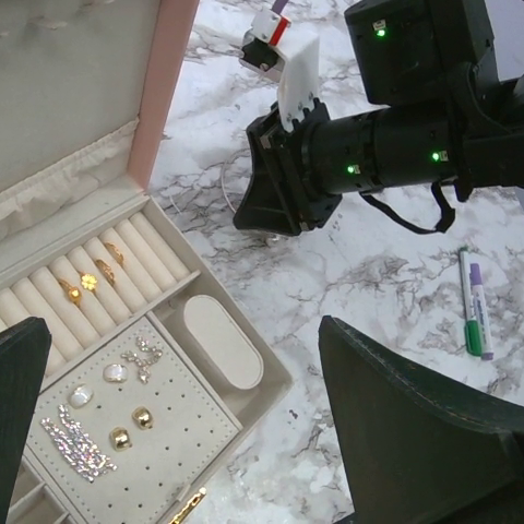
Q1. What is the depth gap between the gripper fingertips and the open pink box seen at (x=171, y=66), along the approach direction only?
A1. 16.5 centimeters

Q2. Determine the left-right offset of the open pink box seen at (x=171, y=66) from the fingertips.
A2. 0.9 centimeters left

